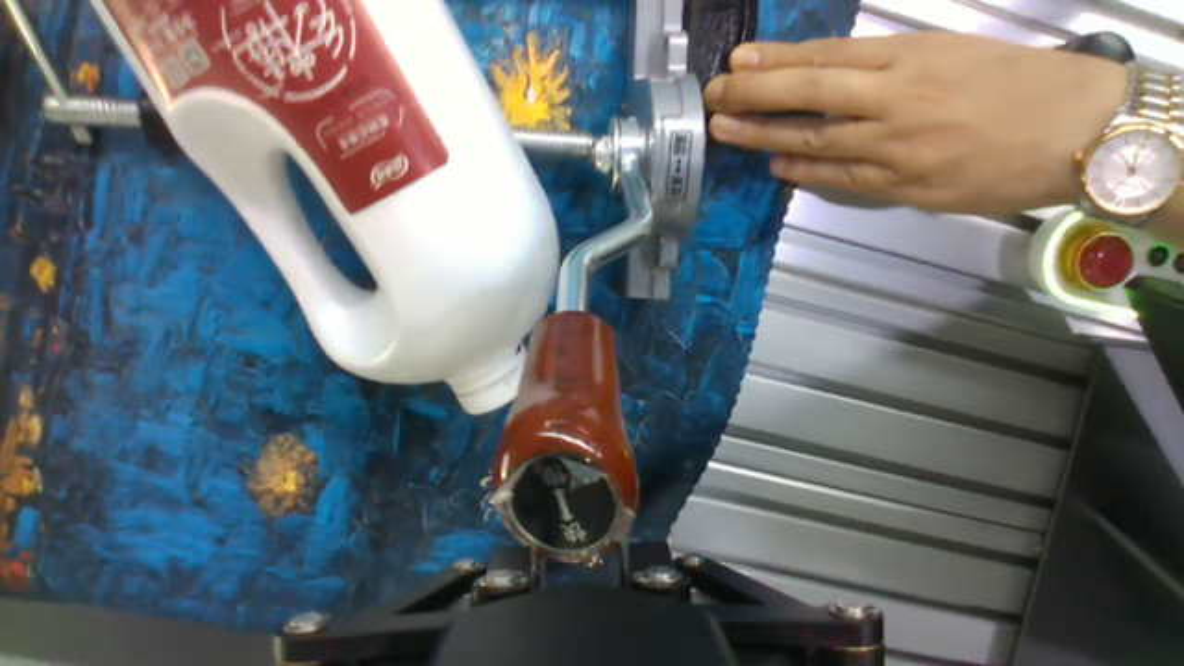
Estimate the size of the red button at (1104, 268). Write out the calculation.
Real size: about 2.6 cm
Edge pixels: (1104, 237), (1104, 287)
Size in the image = 287 - 237 = 50 px
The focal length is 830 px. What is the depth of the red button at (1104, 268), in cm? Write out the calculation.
Depth = focal length * real size / size in the image = 830 * 2.6 / 50 = 43.2 cm
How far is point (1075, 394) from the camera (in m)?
0.51
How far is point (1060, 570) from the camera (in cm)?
52.4
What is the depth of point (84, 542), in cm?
46.6
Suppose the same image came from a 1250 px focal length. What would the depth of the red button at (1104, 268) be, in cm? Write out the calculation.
Depth = focal length * real size / size in the image = 1250 * 2.6 / 50 = 65.0 cm
